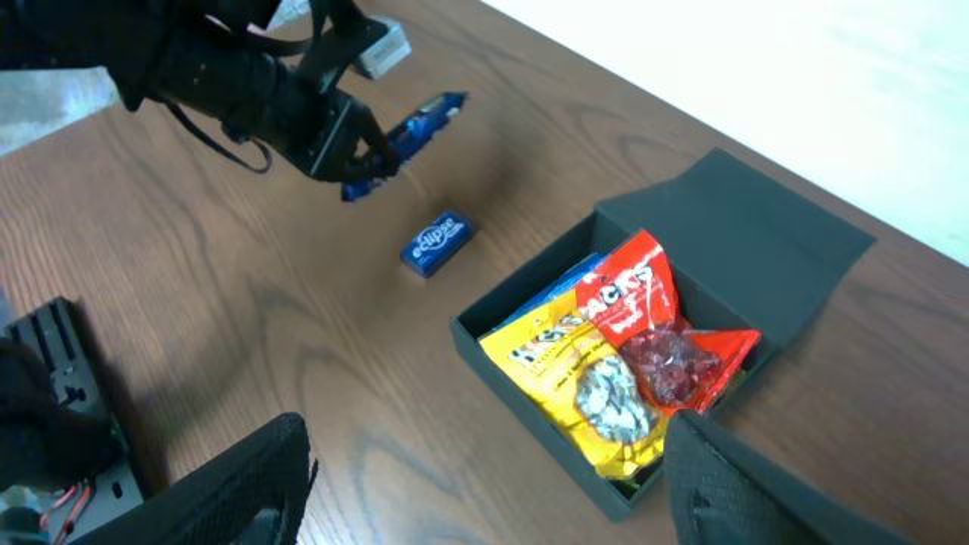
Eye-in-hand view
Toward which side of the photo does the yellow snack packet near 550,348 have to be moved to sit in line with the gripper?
left
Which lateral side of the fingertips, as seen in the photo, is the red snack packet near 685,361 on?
right
